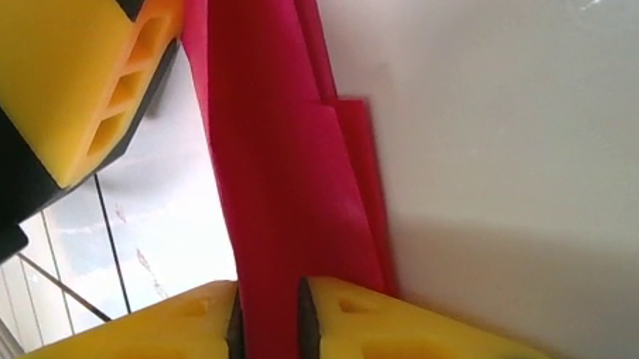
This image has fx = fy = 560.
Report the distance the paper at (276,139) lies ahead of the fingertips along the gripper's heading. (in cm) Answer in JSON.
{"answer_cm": 1.3}

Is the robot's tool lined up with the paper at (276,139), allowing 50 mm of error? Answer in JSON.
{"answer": true}

